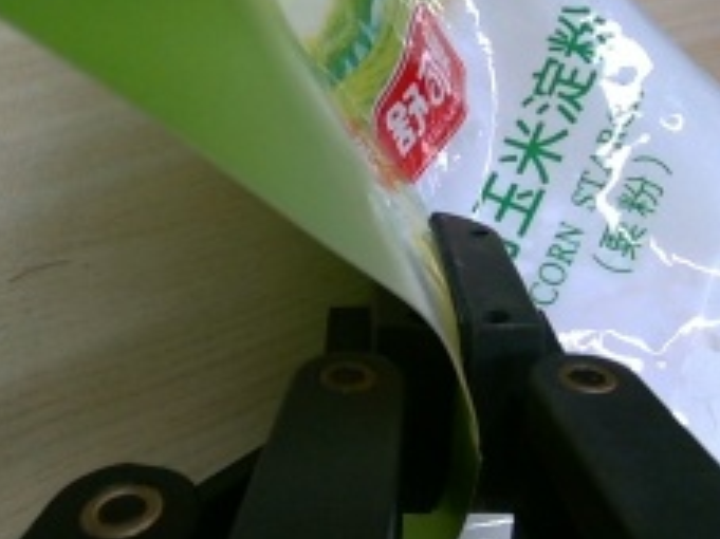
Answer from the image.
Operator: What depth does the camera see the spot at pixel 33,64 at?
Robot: I'd estimate 120 millimeters.
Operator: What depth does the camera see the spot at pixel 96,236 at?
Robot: I'd estimate 115 millimeters.
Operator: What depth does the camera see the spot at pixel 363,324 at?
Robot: I'd estimate 97 millimeters.
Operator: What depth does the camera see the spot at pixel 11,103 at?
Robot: I'd estimate 115 millimeters.
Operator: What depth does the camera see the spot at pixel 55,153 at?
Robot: I'd estimate 116 millimeters.
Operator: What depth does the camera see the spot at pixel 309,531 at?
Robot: I'd estimate 55 millimeters.
